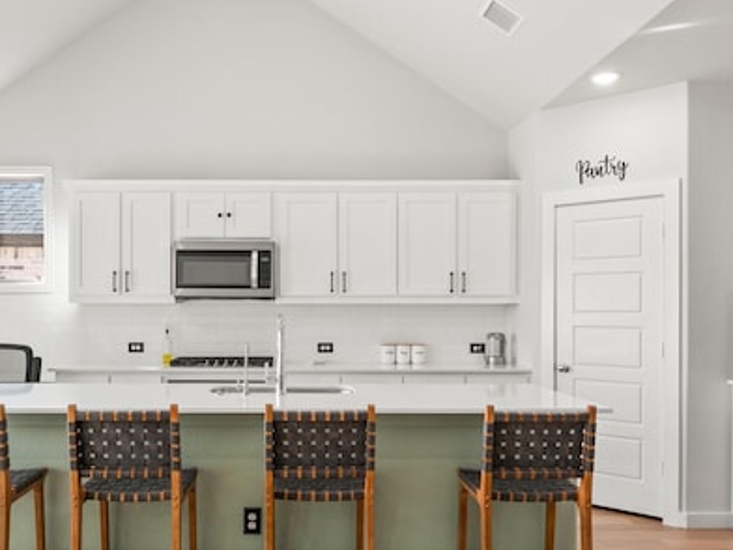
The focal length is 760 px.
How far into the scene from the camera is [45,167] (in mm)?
5874

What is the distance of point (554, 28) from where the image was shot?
435 centimetres

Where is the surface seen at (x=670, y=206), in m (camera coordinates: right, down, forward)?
(1.88, -0.42, 4.96)

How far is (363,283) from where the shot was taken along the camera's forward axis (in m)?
5.77

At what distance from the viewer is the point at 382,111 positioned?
6.18 meters

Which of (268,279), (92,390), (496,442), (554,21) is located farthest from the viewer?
(268,279)

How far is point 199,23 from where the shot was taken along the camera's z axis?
20.0 ft

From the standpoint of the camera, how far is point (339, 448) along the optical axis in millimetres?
2848

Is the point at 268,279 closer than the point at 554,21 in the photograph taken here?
No

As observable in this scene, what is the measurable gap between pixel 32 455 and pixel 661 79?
164 inches

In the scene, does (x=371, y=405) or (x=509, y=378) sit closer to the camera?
(x=371, y=405)

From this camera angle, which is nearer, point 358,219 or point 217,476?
point 217,476

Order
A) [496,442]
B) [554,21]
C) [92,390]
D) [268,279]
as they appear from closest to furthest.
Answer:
[496,442]
[92,390]
[554,21]
[268,279]

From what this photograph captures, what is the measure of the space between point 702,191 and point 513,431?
2.75 m

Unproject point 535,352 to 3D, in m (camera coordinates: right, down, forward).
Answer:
(1.20, 0.56, 5.50)

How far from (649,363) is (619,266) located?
657mm

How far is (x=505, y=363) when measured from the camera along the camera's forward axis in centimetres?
597

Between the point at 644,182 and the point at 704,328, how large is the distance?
99 centimetres

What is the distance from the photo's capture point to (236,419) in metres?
3.30

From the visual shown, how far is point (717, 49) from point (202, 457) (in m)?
3.46

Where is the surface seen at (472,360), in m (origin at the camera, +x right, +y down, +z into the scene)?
(0.84, 0.69, 6.13)

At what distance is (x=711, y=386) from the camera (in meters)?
4.87

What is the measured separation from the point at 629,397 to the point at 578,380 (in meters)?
0.34
